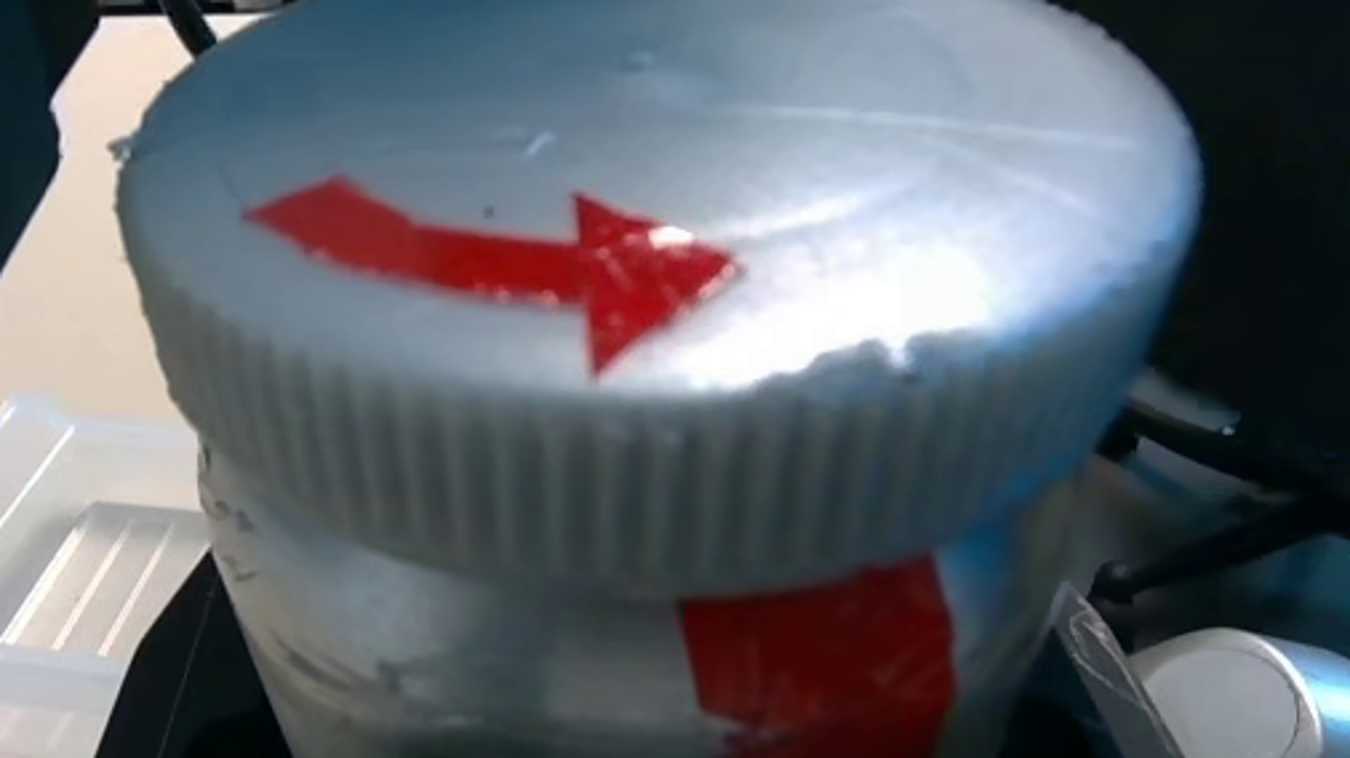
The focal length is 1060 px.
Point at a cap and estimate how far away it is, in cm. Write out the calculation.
Pixel: (665, 265)
Edges: (134, 266), (1175, 266)
Size in pixels = 1175 - 134 = 1041 px
Real size ≈ 5.7 cm
Depth = focal length × real size / size in pixels = 1060 × 5.7 / 1041 = 5.8 cm
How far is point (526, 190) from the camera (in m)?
0.059
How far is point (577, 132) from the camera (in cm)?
6.4
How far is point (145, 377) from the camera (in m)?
0.380
